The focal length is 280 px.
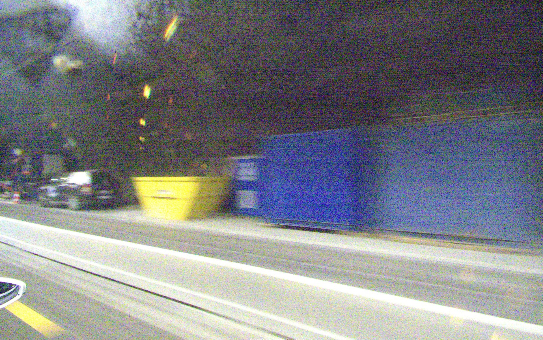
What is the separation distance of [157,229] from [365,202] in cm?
603

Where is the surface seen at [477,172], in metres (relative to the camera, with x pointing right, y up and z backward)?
(4.28, 0.06, -5.78)

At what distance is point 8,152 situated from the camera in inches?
1077

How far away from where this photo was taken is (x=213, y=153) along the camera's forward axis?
44.3ft

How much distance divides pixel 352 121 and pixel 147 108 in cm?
1028

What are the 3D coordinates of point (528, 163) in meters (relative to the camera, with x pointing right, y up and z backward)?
(4.96, 0.22, -5.36)

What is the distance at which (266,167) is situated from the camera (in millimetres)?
8535

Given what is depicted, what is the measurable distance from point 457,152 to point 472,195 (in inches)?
35.8

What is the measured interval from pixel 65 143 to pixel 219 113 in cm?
1556

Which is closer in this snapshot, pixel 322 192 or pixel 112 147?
pixel 322 192

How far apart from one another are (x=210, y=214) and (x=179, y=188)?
5.86ft

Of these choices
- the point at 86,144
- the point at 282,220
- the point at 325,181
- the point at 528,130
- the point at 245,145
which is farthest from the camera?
the point at 86,144

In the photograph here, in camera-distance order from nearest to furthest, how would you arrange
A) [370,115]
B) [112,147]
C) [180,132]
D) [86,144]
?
[370,115]
[180,132]
[112,147]
[86,144]

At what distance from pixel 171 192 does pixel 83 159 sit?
1434cm

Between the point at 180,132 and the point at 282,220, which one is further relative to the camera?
the point at 180,132

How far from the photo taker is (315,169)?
767 centimetres

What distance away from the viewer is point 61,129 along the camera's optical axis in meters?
19.4

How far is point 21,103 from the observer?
1898 centimetres

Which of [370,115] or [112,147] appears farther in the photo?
[112,147]

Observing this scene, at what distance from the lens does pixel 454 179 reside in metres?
5.97

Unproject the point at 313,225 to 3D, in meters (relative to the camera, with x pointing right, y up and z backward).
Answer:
(1.15, -1.34, -7.64)

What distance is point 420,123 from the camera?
250 inches

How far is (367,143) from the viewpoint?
7.96 m
